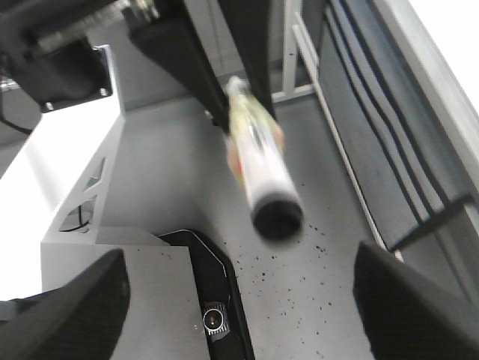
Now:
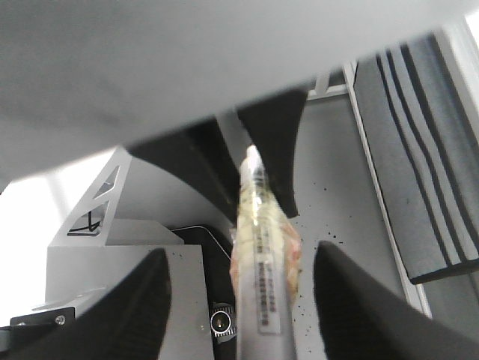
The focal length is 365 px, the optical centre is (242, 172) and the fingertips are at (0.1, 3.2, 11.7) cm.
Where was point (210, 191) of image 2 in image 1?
[204, 94]
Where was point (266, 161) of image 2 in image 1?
[247, 62]
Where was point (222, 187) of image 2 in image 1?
[215, 90]
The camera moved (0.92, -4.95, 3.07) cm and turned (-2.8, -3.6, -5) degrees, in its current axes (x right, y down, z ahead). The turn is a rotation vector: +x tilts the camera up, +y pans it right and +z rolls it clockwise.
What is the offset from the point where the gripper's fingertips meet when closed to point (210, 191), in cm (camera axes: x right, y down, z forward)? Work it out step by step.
Same point in image 1: (204, 94)
Lens distortion: small
Corrected for the turn = (204, 94) rotated by (2.8, 3.6, 5) degrees = (234, 73)
Disparity in y = 73 - 191 = -118 px
Pixels from centre = 73 - 172 = -99 px
Depth = (focal length * move down - pixels from centre * move ahead) / disparity = (365 * (-4.95) - (-99) * 3.07) / (-118) = (-1806.75 - (-303.93)) / (-118) = -1502.82 / (-118) = 12.7 cm
Right of the camera = (x - centre x) * depth / focal length = (210 - 242) * 12.7 / 365 = -1.1 cm
Down from the camera = (y - centre y) * depth / focal length = (191 - 172) * 12.7 / 365 = 0.7 cm
From the fingertips = (right, down, depth) - fingertips = (-1.1, 0.7, 12.7) - (0.1, 3.2, 11.7) = (-1.2, -2.5, 1.0) cm
Is that point where the fingertips would close? no
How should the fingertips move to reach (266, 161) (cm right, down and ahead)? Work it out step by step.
Same point in image 1: (247, 62)
Lens distortion: small
Corrected for the turn = (247, 62) rotated by (2.8, 3.6, 5) degrees = (281, 44)
Disparity in y = 44 - 161 = -117 px
Pixels from centre = 44 - 172 = -128 px
Depth = (focal length * move down - pixels from centre * move ahead) / disparity = (365 * (-4.95) - (-128) * 3.07) / (-117) = (-1806.75 - (-392.96)) / (-117) = -1413.79 / (-117) = 12.1 cm
Right of the camera = (x - centre x) * depth / focal length = (266 - 242) * 12.1 / 365 = 0.8 cm
Down from the camera = (y - centre y) * depth / focal length = (161 - 172) * 12.1 / 365 = -0.4 cm
From the fingertips = (right, down, depth) - fingertips = (0.8, -0.4, 12.1) - (0.1, 3.2, 11.7) = (0.7, -3.6, 0.4) cm
Is that point where the fingertips would close? no
